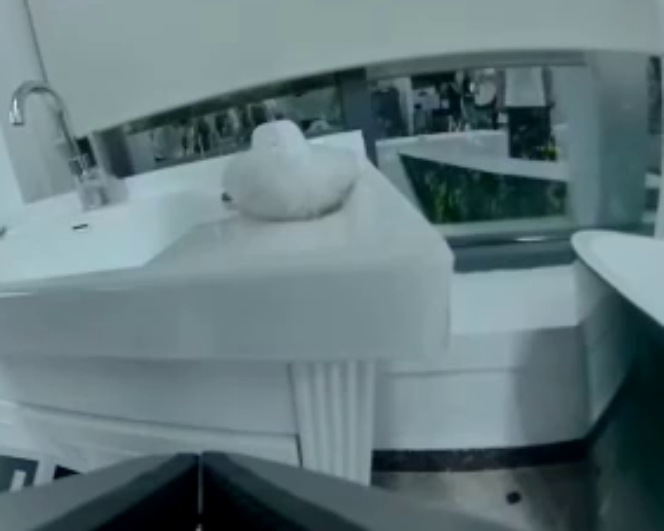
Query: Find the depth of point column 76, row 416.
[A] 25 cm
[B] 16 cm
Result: [A]
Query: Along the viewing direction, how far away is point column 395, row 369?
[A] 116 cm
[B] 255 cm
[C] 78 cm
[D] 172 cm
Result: [C]
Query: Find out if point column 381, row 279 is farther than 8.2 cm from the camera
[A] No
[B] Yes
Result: [B]
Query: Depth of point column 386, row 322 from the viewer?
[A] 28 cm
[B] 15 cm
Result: [B]
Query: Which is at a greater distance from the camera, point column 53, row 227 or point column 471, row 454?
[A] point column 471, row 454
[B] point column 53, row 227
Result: [A]
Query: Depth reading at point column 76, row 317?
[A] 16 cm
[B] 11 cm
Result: [A]
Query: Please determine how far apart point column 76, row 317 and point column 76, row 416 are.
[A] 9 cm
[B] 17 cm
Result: [B]
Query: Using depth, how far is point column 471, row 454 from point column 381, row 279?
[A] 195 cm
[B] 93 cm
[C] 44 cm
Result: [B]
